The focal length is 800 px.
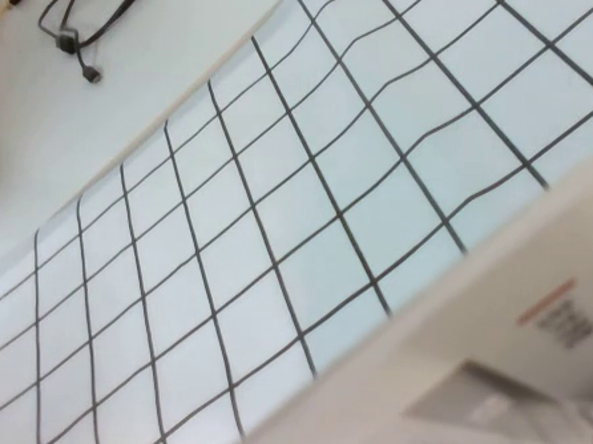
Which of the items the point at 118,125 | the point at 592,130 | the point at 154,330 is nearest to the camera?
the point at 592,130

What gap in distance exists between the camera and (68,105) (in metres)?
0.67

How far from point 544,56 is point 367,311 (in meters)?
0.14

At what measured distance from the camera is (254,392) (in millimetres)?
360

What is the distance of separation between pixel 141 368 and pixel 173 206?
0.11 meters

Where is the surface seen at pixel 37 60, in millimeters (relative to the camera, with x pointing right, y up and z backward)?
(-241, 151, -776)

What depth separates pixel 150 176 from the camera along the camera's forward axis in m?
0.52

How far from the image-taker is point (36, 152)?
66.7 centimetres

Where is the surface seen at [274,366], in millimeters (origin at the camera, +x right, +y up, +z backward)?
(-10, -65, -361)

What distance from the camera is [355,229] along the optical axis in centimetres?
37.3

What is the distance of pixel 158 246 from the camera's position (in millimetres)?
474

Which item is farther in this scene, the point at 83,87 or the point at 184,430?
the point at 83,87

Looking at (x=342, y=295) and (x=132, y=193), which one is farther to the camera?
(x=132, y=193)

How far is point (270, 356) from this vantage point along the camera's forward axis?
0.37 metres

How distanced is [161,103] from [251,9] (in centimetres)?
9.0

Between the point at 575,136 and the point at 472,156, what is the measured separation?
0.05m

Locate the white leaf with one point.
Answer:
[470,339]

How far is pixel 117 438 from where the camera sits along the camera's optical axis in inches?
16.03
